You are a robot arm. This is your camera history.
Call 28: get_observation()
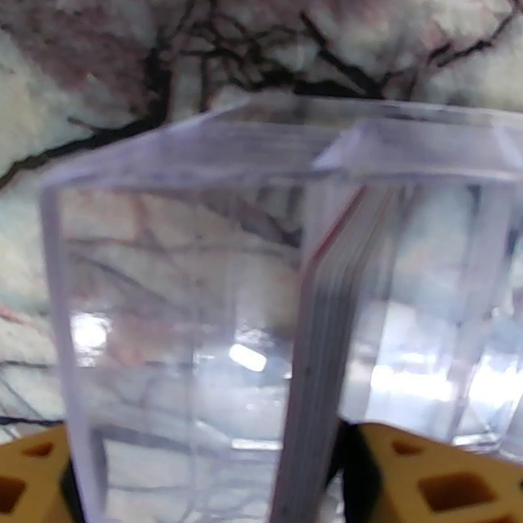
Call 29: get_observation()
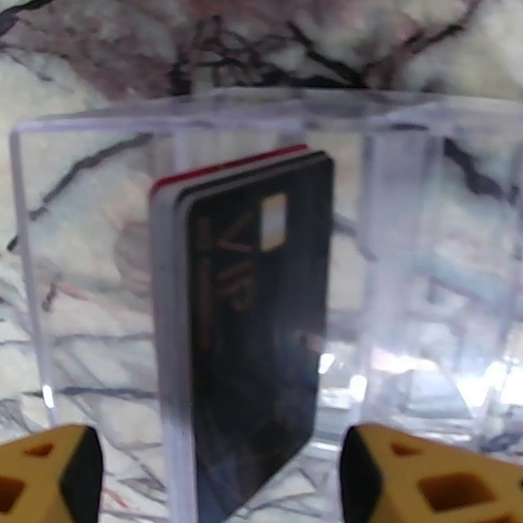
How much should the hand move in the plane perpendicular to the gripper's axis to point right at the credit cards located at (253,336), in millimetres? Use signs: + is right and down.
[13, -3]
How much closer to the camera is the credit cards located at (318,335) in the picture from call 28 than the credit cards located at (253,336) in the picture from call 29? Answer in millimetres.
47
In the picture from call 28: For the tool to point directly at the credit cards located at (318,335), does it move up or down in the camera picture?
up
